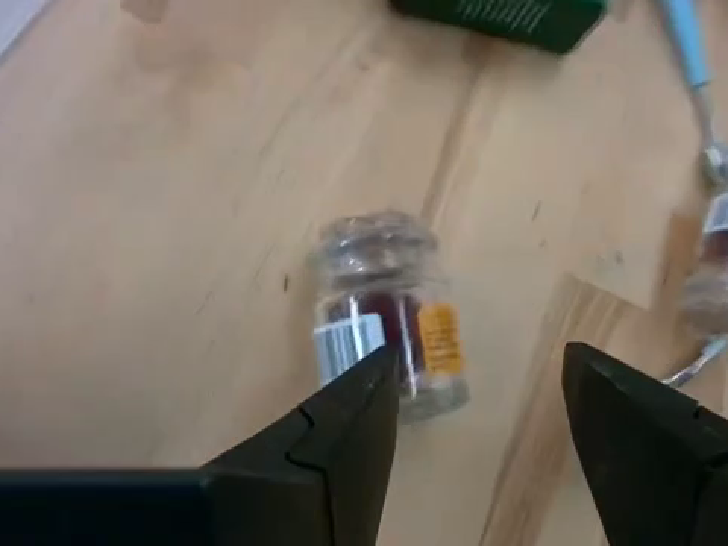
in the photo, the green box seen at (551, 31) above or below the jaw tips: above
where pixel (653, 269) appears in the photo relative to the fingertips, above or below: above
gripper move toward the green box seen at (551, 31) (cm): right by 3 / up by 8 / forward by 12
